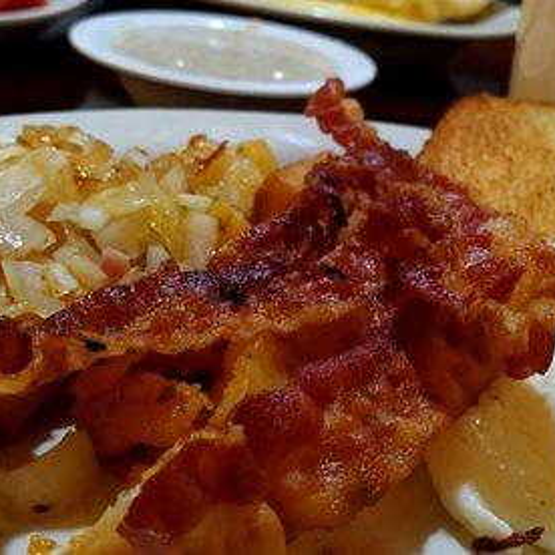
Figure out whether the point at [115, 238] or the white plate located at [123, 23] is nearer the camera.
The point at [115, 238]
which is nearer, the point at [527, 145] or the point at [254, 202]
The point at [254, 202]
Camera distance of the point at [242, 186]? Answer in cm.
37.4 centimetres
Distance between the white plate located at [123, 23] and the point at [254, 202] please
Answer in cm.
20.7 centimetres
